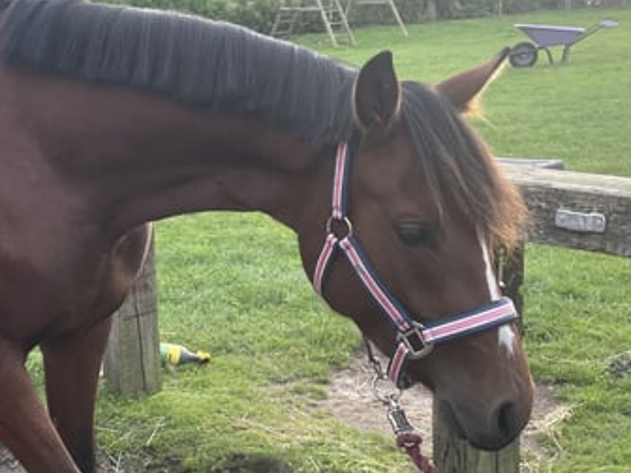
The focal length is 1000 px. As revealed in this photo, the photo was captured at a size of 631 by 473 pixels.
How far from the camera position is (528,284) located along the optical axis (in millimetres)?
5766

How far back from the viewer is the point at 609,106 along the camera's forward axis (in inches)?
427

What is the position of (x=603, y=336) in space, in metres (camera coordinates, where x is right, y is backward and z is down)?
(1.33, -4.93, 0.47)

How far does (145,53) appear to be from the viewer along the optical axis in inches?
93.9

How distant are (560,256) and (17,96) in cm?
454

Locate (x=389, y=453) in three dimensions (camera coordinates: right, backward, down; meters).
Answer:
(0.27, -3.75, 0.80)

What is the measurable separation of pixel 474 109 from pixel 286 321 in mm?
2958

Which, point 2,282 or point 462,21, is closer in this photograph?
point 2,282

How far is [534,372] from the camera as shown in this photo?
4538 mm

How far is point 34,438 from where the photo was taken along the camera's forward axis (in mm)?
2422

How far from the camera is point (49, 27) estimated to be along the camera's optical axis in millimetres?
2443

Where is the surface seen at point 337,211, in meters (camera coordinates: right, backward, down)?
(0.04, -2.22, -0.05)

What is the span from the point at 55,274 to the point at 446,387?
948mm

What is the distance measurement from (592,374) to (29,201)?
2.92 meters

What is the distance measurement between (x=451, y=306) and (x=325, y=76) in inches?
23.3

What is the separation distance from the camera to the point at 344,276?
2.25 meters

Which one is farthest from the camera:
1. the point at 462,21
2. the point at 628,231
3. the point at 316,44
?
the point at 462,21

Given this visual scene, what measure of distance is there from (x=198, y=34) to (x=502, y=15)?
27.4 metres

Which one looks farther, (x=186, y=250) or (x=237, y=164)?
(x=186, y=250)

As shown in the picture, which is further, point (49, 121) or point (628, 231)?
point (628, 231)

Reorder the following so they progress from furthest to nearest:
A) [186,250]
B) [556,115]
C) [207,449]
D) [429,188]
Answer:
1. [556,115]
2. [186,250]
3. [207,449]
4. [429,188]

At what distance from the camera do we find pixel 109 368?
429cm

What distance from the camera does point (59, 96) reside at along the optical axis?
241cm
